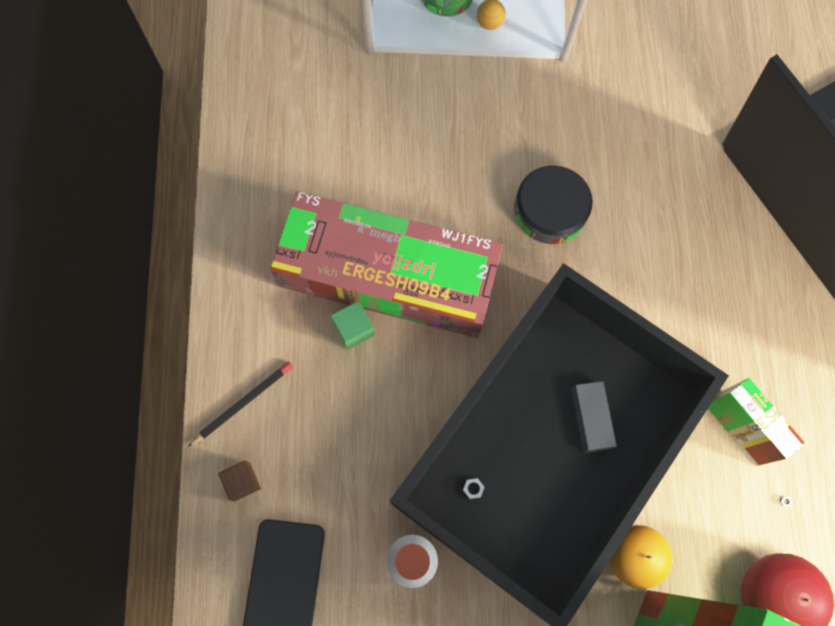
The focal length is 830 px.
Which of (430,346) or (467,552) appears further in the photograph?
(430,346)

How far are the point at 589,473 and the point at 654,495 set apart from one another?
0.235 ft

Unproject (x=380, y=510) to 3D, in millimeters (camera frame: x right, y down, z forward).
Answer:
(-39, 206, 869)

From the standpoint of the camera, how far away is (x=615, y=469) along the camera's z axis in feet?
2.889

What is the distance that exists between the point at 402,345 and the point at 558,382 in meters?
0.174

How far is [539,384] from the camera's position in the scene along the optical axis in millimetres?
905

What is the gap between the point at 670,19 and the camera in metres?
1.035

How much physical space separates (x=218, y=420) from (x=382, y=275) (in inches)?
9.15

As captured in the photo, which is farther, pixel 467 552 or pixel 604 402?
pixel 604 402

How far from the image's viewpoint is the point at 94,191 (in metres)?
1.338

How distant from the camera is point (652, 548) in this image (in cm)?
80.8

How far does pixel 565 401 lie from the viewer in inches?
35.42

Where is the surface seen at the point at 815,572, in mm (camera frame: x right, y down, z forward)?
(379, 247, 793)

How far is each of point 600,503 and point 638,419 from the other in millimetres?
99

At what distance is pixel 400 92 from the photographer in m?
1.004

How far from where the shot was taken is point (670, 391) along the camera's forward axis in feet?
2.965

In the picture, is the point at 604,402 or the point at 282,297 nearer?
the point at 604,402
